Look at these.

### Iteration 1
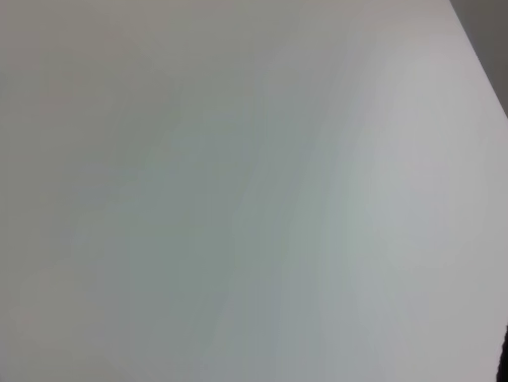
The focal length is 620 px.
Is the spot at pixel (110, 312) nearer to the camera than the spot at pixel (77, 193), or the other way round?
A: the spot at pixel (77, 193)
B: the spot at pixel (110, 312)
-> B: the spot at pixel (110, 312)

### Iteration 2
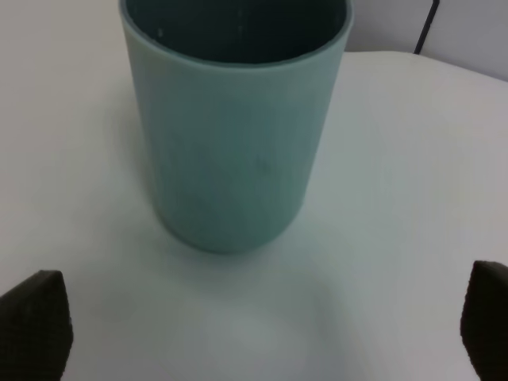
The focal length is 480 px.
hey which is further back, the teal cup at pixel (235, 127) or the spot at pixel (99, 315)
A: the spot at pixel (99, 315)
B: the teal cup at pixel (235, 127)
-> A: the spot at pixel (99, 315)

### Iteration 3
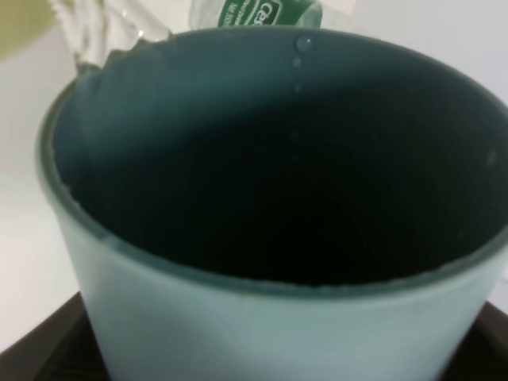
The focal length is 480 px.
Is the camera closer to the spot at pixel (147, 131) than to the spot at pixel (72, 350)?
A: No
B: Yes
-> A: No
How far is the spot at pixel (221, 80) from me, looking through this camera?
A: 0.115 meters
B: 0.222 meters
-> A: 0.115 meters
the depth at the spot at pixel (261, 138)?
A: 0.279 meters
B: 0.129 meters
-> B: 0.129 meters
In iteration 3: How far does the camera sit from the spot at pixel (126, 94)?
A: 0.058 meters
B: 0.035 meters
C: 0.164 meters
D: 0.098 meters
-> D: 0.098 meters
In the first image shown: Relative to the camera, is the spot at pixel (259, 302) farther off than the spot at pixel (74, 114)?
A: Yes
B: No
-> B: No
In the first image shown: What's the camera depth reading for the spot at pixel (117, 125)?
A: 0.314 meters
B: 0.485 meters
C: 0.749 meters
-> B: 0.485 meters
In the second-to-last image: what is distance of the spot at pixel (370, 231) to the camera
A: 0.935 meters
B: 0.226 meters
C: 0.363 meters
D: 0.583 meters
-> B: 0.226 meters
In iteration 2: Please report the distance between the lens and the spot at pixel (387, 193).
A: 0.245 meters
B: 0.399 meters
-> A: 0.245 meters
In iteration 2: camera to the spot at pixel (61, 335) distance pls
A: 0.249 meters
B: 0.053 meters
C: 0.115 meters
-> C: 0.115 meters
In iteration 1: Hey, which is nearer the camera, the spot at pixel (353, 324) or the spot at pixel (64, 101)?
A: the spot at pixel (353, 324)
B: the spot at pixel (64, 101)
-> A: the spot at pixel (353, 324)
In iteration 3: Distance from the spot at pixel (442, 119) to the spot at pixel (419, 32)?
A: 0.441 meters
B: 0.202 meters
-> A: 0.441 meters
